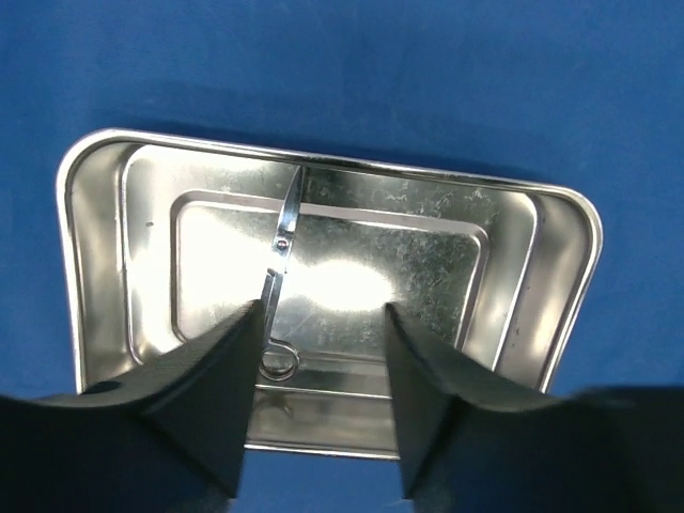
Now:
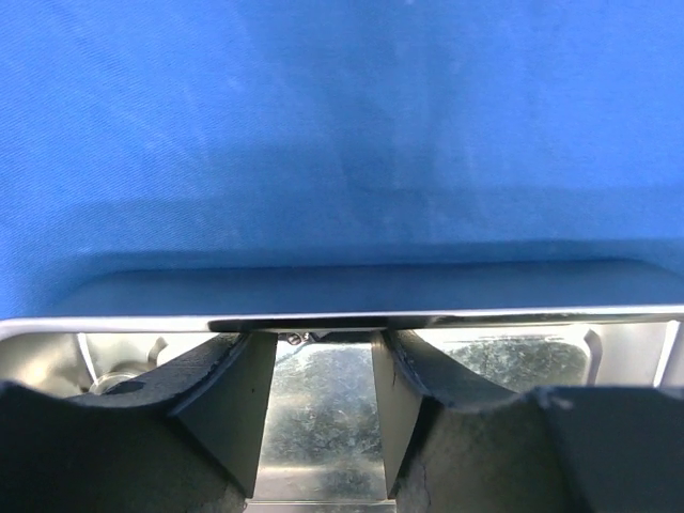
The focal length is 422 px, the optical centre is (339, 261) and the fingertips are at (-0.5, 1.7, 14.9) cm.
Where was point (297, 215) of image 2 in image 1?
[305, 107]
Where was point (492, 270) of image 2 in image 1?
[425, 165]
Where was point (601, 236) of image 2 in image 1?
[495, 161]
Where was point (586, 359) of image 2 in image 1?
[478, 250]
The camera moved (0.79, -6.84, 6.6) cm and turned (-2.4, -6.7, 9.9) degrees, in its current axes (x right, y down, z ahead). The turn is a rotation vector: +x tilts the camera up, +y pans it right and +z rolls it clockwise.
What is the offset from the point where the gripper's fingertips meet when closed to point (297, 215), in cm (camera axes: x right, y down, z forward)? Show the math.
Same point in image 1: (305, 107)
Lens distortion: small
With the camera's turn undone = (305, 107) rotated by (2.4, 6.7, -9.9) degrees = (326, 92)
Parallax in y = 92 - 215 = -123 px
Pixels from centre = 92 - 261 = -169 px
Depth = (focal length * move down - pixels from centre * move ahead) / parallax = (422 * (-6.84) - (-169) * 6.6) / (-123) = (-2886.48 - (-1115.4)) / (-123) = -1771.08 / (-123) = 14.4 cm
Right of the camera = (x - centre x) * depth / focal length = (297 - 339) * 14.4 / 422 = -1.4 cm
Down from the camera = (y - centre y) * depth / focal length = (215 - 261) * 14.4 / 422 = -1.6 cm
From the fingertips = (right, down, depth) - fingertips = (-1.4, -1.6, 14.4) - (-0.5, 1.7, 14.9) = (-0.9, -3.3, -0.5) cm
Between the fingers? no
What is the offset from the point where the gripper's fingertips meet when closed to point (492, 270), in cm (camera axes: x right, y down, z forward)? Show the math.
Same point in image 1: (425, 165)
Lens distortion: small
With the camera's turn undone = (425, 165) rotated by (2.4, 6.7, -9.9) degrees = (459, 125)
Parallax in y = 125 - 270 = -145 px
Pixels from centre = 125 - 261 = -136 px
Depth = (focal length * move down - pixels from centre * move ahead) / parallax = (422 * (-6.84) - (-136) * 6.6) / (-145) = (-2886.48 - (-897.6)) / (-145) = -1988.88 / (-145) = 13.7 cm
Right of the camera = (x - centre x) * depth / focal length = (492 - 339) * 13.7 / 422 = 5.0 cm
Down from the camera = (y - centre y) * depth / focal length = (270 - 261) * 13.7 / 422 = 0.3 cm
From the fingertips = (right, down, depth) - fingertips = (5.0, 0.3, 13.7) - (-0.5, 1.7, 14.9) = (5.5, -1.4, -1.2) cm
Between the fingers? no
